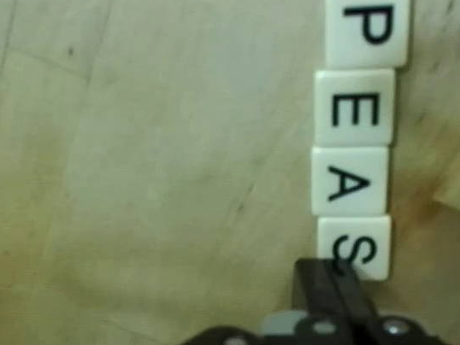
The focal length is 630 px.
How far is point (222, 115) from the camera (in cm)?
16.1
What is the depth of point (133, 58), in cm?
15.9
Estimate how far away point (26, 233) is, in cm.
18.4
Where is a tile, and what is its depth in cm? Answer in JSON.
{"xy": [368, 7], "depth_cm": 14.4}
